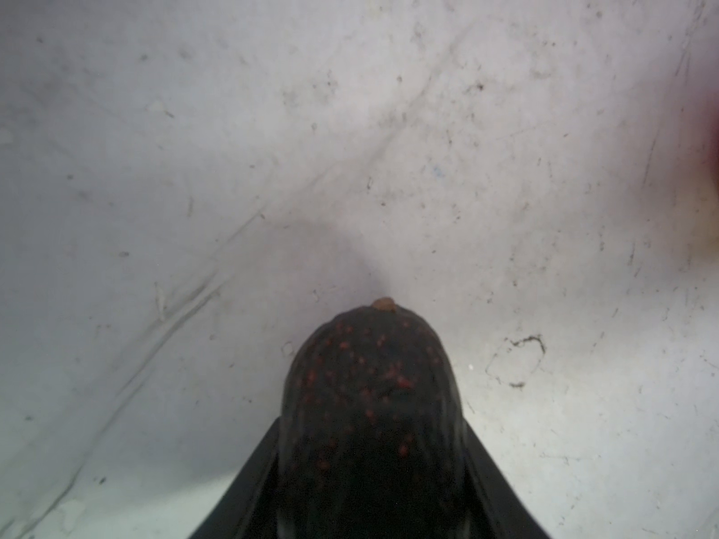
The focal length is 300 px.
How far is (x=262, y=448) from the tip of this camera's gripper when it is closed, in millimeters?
37

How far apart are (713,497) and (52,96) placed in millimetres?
300

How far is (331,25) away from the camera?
0.082 metres

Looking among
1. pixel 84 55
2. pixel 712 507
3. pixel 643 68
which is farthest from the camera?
pixel 712 507

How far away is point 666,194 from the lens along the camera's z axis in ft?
0.361

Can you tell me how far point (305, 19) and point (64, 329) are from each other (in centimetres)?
10.1

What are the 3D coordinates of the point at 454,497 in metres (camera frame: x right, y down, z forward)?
(0.019, 0.044, 0.062)

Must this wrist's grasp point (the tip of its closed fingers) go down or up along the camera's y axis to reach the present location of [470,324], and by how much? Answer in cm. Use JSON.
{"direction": "up", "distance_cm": 3.2}

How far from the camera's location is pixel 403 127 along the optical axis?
9.0 centimetres

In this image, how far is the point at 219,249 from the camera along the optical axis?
88mm

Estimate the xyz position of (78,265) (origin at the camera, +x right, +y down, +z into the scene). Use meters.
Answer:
(-0.073, -0.001, 0.082)

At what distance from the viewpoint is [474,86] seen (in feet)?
0.300

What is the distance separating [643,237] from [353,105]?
11.8 centimetres

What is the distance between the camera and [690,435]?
136 mm

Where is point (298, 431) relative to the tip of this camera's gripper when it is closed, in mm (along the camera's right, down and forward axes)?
(-15, -18, -31)

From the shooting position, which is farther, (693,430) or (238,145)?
(693,430)

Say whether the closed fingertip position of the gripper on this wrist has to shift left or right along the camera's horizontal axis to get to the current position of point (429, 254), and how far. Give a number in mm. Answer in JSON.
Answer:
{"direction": "right", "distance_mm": 20}

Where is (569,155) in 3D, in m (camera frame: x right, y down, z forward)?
(0.072, -0.037, 0.100)

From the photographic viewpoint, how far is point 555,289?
109mm

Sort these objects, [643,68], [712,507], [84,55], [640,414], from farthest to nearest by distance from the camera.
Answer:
1. [712,507]
2. [640,414]
3. [643,68]
4. [84,55]

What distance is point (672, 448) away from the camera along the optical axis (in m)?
0.136

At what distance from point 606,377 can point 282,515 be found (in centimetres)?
13.1

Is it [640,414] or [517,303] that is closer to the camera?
[517,303]

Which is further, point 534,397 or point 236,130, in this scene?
point 534,397

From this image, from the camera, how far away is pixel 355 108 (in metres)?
0.087

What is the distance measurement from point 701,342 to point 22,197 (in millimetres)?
242

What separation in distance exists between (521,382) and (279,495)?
0.093 m
